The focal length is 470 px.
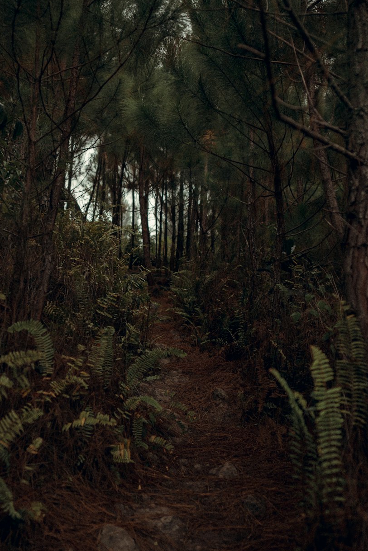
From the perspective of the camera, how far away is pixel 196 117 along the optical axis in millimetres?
5535

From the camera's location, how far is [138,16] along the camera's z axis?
3765 mm

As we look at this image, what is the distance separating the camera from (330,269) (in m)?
5.23

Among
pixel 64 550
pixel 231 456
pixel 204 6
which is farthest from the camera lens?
pixel 204 6

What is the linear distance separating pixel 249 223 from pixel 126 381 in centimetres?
307

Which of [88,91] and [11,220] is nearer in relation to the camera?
[88,91]

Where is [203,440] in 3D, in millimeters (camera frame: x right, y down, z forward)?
(147, 1258, 3619)

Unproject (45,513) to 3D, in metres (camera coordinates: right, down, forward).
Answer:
(-0.69, 1.18, 2.33)

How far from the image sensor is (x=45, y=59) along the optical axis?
468 centimetres

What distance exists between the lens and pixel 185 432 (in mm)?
3670

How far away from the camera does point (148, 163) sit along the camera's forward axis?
12790 mm

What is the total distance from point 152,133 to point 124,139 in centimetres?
440

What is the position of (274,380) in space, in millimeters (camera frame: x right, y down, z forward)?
(770, 890, 4054)

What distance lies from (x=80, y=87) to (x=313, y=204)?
11.4 ft

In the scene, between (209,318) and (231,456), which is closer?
(231,456)

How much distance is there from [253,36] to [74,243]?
275 centimetres

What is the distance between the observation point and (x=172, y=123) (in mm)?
5780

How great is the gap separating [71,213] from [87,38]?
248cm

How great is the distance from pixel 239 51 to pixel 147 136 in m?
3.08

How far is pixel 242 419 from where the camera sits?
157 inches

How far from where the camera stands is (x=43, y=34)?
3.74 m

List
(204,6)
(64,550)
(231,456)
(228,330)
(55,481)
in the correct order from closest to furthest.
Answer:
(64,550), (55,481), (231,456), (204,6), (228,330)

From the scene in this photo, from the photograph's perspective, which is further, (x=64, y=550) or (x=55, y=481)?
(x=55, y=481)
